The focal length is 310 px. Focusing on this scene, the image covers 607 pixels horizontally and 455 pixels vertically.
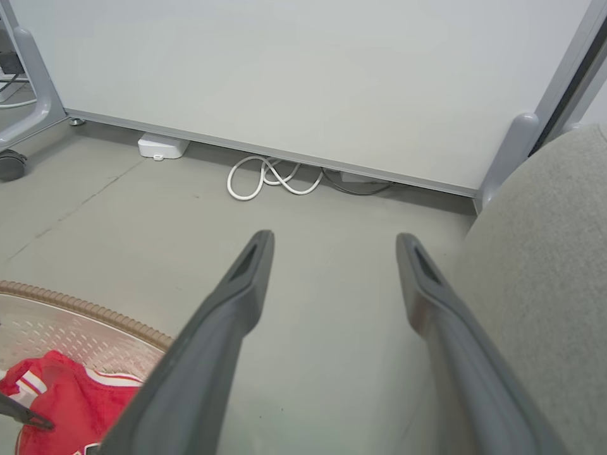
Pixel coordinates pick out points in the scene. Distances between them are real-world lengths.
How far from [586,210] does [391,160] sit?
1.408ft

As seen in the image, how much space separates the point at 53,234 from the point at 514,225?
0.685 m

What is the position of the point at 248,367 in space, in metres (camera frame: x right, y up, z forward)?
(-0.071, -0.181, 0.409)

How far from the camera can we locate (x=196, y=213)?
24.22 inches

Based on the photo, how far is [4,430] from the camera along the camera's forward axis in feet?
1.123

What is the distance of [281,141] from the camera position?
0.628 meters

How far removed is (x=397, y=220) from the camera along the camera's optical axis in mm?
624

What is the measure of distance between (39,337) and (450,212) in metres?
0.684

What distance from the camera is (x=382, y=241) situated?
1.902 feet

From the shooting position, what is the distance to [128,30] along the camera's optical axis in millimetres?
568

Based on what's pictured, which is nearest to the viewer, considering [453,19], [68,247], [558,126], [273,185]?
[453,19]

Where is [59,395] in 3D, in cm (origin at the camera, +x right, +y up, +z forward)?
(-23.7, -16.4, 31.6)

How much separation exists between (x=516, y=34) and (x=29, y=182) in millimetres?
913

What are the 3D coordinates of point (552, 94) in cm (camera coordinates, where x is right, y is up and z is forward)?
(38.5, 20.7, 43.0)

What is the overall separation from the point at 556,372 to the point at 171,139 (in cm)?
78.8

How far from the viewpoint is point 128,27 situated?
56.3cm

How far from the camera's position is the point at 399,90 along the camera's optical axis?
1.628 feet

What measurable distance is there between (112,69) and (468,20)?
0.645 metres

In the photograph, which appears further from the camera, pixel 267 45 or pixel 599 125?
pixel 267 45

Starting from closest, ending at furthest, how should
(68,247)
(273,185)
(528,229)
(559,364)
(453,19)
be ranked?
(559,364), (528,229), (453,19), (68,247), (273,185)

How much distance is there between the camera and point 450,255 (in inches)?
22.00

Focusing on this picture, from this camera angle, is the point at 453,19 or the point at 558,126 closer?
the point at 453,19

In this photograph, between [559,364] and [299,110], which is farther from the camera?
[299,110]
